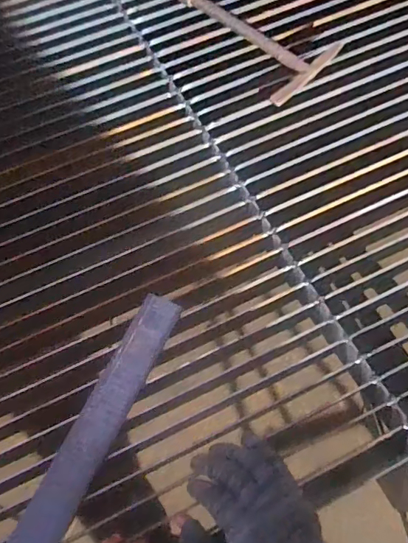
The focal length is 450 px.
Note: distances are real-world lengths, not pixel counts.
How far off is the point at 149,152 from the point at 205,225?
0.15 meters

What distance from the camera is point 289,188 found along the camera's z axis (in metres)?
0.65

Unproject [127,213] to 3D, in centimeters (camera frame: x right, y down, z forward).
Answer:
(-10.7, -7.8, 63.1)

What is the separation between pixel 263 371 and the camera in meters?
0.54

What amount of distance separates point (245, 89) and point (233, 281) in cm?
32.7

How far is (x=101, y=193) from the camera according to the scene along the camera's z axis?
63.9 centimetres

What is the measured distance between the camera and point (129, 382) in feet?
1.59

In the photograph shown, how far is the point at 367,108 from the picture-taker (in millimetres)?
741

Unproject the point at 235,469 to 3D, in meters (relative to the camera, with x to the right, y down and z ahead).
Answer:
(0.031, 0.192, 0.412)

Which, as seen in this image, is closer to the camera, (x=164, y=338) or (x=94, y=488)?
(x=94, y=488)

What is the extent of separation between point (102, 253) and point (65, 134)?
0.678ft

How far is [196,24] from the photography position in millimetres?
803

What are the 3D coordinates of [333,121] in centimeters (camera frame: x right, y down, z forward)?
(18.6, -21.5, 71.8)

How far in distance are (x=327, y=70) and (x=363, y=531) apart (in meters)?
1.31

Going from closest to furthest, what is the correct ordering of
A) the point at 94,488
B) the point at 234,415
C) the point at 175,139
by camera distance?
the point at 94,488, the point at 234,415, the point at 175,139

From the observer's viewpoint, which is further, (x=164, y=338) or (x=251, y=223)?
(x=251, y=223)

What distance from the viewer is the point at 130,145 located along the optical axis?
674 millimetres

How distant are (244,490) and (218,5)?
29.92 inches

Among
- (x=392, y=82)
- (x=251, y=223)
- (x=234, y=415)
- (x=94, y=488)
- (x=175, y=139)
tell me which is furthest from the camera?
(x=392, y=82)

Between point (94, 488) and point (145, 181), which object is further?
point (145, 181)

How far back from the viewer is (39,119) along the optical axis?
68.7cm

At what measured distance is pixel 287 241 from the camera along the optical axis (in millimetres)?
603

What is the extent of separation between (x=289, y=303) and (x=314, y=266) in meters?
0.06
